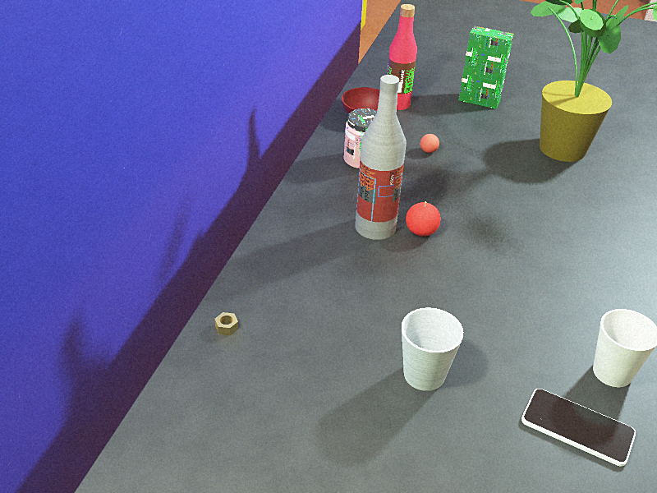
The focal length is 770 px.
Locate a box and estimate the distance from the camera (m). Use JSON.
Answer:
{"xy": [485, 66], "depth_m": 1.729}

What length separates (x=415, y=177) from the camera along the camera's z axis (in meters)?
1.555

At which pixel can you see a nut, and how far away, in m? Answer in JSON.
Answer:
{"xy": [224, 320], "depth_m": 1.216}

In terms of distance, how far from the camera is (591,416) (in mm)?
1096

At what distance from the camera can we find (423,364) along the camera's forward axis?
1084mm

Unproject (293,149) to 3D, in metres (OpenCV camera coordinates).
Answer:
(-0.095, -0.266, 2.102)

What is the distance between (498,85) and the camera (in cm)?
174.3

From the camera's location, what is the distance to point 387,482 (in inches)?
39.76

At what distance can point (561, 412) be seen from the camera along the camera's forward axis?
1.099 meters

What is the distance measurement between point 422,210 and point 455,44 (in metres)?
0.828

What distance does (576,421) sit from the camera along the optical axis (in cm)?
108.9

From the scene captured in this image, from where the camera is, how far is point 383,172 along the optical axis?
4.276ft

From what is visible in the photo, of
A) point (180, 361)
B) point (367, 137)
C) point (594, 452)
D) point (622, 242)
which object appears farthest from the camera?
point (622, 242)

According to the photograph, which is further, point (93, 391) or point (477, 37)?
point (477, 37)

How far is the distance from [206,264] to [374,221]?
0.468 m

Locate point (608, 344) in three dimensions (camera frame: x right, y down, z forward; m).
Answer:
(0.401, 0.141, 1.104)

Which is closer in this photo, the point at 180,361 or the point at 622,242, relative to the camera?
the point at 180,361

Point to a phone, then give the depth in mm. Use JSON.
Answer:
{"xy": [579, 426], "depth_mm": 1081}

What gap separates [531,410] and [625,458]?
13.6cm

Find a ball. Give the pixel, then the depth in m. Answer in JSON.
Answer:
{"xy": [429, 143], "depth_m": 1.598}

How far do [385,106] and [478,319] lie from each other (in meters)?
0.376
